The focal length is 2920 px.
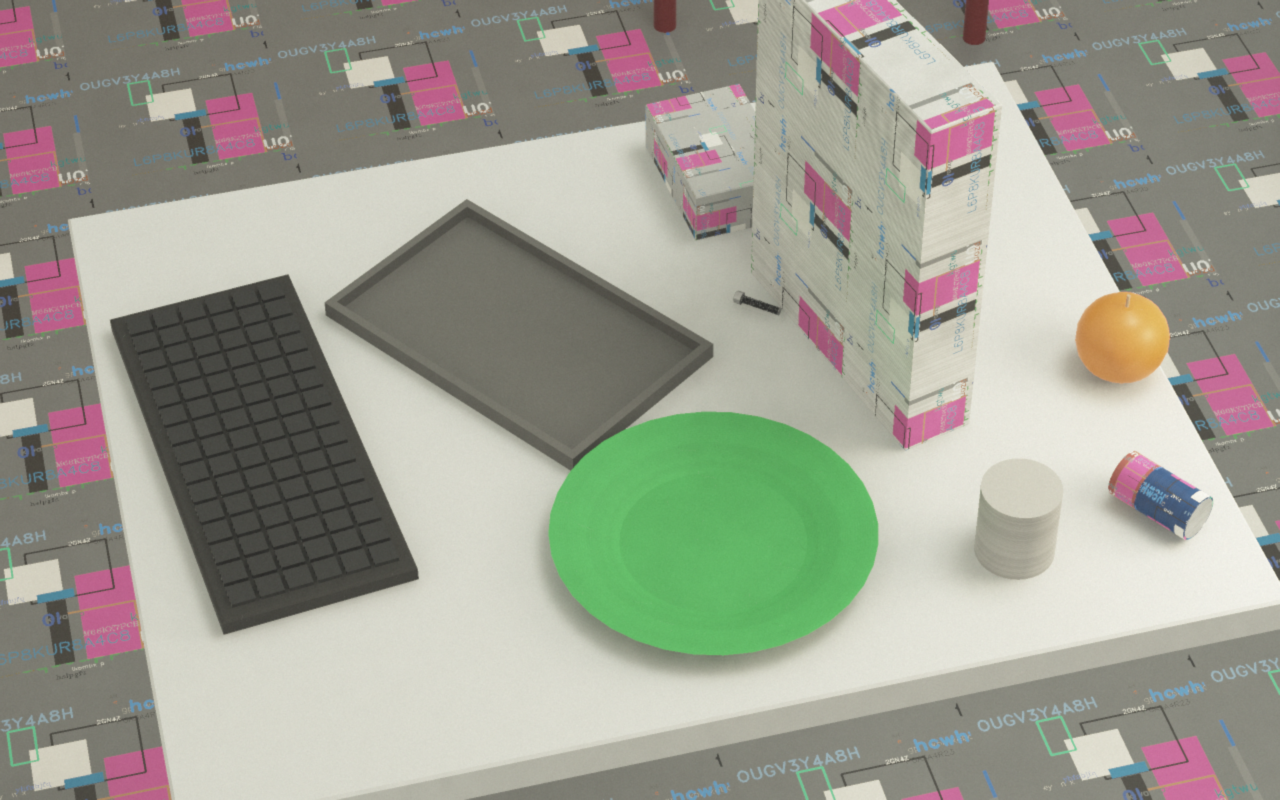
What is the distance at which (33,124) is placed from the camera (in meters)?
3.477

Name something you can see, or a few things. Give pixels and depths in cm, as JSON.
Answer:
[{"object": "plate", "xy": [713, 533], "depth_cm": 190.7}, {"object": "keyboard", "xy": [261, 454], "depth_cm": 194.3}]

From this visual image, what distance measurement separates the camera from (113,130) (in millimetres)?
3468

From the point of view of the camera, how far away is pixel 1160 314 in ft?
6.514

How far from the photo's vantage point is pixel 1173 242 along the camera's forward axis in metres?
3.314

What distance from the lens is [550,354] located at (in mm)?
2029

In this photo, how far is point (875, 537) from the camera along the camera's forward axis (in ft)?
6.192

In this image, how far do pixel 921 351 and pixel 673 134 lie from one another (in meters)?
0.326

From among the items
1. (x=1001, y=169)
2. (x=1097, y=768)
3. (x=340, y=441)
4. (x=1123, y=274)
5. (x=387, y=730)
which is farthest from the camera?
(x=1123, y=274)

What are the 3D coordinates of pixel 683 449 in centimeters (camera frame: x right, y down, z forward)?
(2.9, 3.3, 195.2)

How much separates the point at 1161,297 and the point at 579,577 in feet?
5.024

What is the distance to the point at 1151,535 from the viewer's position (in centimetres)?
190.9

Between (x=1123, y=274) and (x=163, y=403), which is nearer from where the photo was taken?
(x=163, y=403)

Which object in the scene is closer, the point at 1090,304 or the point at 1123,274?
the point at 1090,304

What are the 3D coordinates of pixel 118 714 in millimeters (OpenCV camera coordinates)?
(-507, 306, 2840)

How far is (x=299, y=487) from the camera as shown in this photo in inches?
75.64

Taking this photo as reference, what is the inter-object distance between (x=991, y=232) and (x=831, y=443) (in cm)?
24.7

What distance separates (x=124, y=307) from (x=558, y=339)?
0.311m
